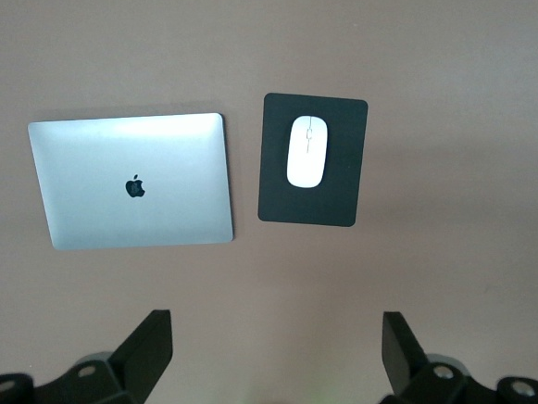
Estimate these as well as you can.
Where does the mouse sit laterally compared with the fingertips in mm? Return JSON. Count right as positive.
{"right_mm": 23}

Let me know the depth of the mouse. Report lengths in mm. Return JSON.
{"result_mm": 558}

